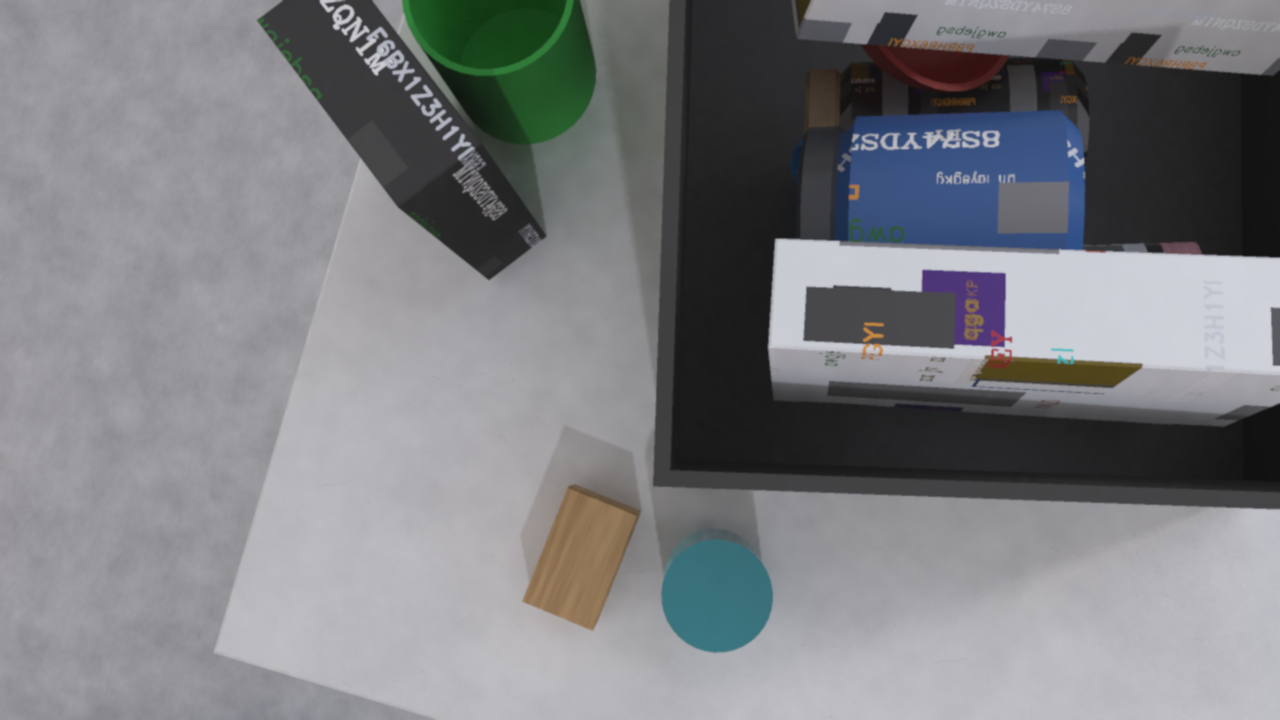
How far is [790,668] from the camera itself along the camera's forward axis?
0.56 m

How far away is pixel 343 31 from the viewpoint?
1.339 ft

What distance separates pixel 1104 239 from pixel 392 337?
380 mm

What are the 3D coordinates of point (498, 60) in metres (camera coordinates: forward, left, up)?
(0.590, 0.077, 0.163)

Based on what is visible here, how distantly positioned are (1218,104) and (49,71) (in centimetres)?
150.2

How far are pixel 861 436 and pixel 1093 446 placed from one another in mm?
119

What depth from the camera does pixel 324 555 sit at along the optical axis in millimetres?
578

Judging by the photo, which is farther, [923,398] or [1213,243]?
[1213,243]

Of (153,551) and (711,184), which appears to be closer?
(711,184)

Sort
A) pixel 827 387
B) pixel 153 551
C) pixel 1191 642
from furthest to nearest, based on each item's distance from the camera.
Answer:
pixel 153 551
pixel 1191 642
pixel 827 387

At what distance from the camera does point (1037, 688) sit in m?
0.56

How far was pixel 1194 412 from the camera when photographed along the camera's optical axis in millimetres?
371

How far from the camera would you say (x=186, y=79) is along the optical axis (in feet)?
4.96

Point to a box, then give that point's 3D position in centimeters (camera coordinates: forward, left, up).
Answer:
(404, 128), at (40.4, 8.8, 8.6)

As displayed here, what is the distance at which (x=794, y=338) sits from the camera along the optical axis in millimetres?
332

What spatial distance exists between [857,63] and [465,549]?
0.31 meters

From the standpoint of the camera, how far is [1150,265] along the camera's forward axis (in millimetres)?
322

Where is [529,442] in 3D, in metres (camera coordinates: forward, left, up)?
(0.578, 0.059, -0.044)
